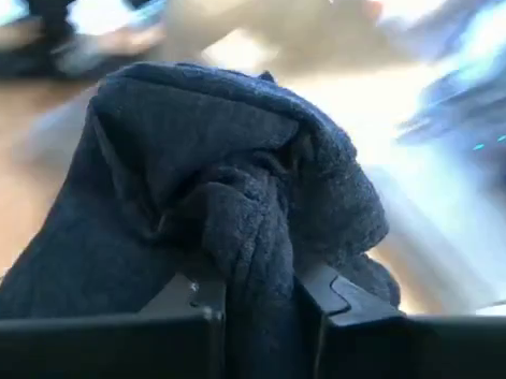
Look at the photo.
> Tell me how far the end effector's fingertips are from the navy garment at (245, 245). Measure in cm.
~2.8 centimeters
